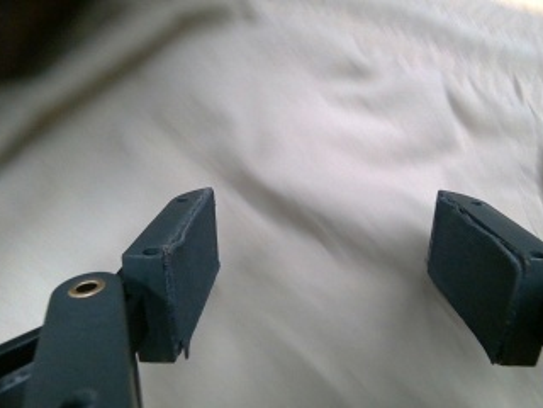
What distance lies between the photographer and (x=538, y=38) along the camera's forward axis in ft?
0.572

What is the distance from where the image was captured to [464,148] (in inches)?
5.70

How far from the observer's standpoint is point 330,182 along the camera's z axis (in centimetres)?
13.7

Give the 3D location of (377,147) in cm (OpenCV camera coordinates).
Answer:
(4.2, -2.3, 14.5)

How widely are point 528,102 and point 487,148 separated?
0.112 feet

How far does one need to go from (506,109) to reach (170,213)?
5.76 inches

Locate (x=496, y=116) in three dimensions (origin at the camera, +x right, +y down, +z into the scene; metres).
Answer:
(0.095, -0.037, 0.150)

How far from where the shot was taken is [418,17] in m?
0.182

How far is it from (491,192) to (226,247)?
0.101 m

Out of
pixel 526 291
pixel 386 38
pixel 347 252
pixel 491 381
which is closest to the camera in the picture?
pixel 526 291

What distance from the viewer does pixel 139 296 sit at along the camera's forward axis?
0.232 feet

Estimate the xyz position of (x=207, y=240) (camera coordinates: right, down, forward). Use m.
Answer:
(-0.016, 0.009, 0.094)

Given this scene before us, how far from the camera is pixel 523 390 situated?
93 mm

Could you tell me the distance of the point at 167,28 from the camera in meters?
0.181

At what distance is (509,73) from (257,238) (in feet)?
0.462

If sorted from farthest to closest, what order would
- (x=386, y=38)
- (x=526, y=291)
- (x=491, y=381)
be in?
(x=386, y=38) > (x=491, y=381) > (x=526, y=291)

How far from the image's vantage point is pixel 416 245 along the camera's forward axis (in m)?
0.119

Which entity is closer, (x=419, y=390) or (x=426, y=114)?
(x=419, y=390)

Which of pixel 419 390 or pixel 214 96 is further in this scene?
pixel 214 96

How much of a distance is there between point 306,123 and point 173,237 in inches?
3.63

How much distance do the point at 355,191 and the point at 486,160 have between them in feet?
0.187

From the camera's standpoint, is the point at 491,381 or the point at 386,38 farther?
the point at 386,38

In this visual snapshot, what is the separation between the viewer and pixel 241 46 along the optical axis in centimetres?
17.5
